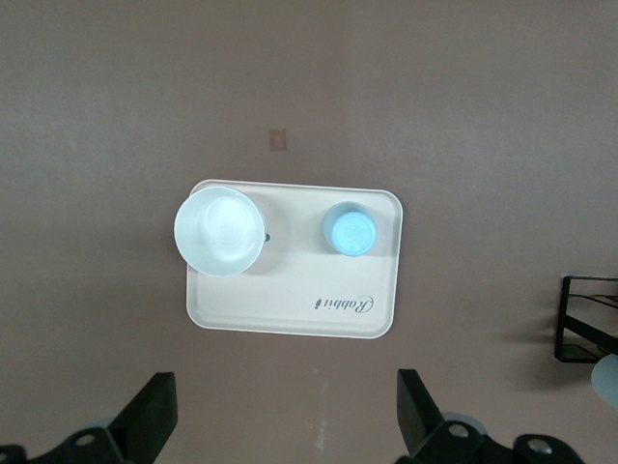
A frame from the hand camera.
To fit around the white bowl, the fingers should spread 4.7 inches.
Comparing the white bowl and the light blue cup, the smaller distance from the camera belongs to the light blue cup.
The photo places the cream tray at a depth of 22.1 inches.
